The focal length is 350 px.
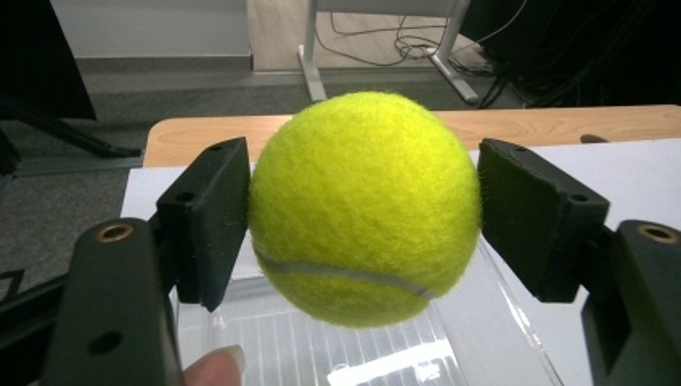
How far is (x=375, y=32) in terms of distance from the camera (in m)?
2.272

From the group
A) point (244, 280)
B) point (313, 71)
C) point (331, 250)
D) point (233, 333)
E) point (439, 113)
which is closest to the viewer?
point (331, 250)

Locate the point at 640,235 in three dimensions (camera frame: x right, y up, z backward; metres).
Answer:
(0.059, -0.008, -0.068)

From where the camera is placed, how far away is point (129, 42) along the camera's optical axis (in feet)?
5.027

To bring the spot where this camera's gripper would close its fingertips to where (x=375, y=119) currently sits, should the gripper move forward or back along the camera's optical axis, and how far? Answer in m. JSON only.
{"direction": "back", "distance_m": 0.032}

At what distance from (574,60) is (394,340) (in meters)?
1.760

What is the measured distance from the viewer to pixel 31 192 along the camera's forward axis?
107.1 centimetres

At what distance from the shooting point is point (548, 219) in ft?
0.250

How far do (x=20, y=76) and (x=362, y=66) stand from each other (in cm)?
144.6

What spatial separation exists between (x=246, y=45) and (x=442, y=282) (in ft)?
5.908

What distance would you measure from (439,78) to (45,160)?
1.837 metres

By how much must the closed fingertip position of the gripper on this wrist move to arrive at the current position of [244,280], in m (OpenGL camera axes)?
(-0.069, -0.063, -0.127)

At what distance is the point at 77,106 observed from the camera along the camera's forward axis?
113.5cm

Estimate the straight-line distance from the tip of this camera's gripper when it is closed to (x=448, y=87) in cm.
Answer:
198.7

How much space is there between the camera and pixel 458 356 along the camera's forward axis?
0.731 ft

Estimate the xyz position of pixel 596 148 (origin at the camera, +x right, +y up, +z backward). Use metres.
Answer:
(0.308, 0.054, -0.415)

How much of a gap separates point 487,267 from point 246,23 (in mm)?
1654

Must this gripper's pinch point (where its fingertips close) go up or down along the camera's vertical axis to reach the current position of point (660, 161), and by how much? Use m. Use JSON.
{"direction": "up", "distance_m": 0.034}

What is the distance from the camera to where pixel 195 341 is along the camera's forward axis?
0.205 metres

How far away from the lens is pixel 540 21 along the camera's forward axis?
161.0 cm

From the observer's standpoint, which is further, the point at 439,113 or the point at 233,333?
the point at 439,113

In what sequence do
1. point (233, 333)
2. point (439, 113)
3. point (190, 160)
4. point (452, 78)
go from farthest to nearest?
point (452, 78) → point (439, 113) → point (190, 160) → point (233, 333)

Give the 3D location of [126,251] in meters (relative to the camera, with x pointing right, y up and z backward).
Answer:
(-0.041, -0.011, -0.067)

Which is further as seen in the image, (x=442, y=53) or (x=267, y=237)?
(x=442, y=53)

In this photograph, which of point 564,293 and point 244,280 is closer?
point 564,293

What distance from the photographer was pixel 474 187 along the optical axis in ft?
0.267

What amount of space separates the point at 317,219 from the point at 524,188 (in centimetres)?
5.2
